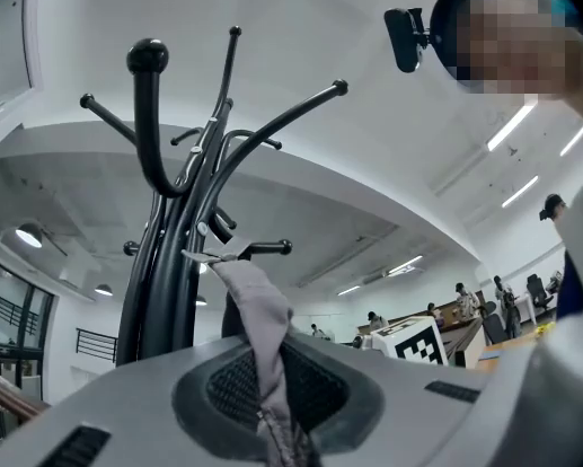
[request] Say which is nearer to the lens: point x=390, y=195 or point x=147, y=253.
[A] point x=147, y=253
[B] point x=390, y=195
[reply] A
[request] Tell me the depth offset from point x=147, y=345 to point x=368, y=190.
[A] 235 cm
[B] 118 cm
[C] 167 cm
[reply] B
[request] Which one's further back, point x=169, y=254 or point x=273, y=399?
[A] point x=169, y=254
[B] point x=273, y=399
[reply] A
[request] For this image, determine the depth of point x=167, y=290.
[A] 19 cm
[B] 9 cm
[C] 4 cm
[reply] B
